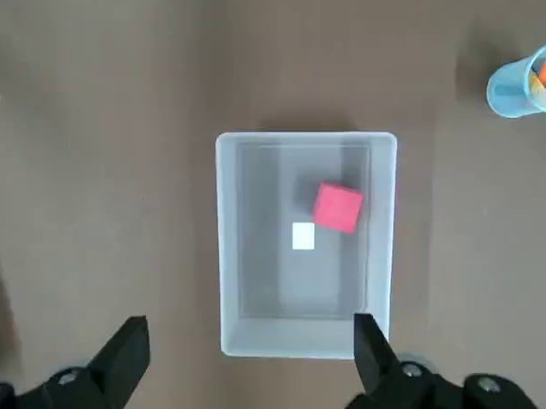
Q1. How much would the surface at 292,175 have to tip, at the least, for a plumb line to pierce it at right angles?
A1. 0°.

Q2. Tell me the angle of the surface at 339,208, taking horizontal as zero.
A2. 2°.

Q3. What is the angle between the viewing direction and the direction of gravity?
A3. 9°.

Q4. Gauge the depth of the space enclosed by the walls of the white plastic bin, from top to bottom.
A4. 88mm.

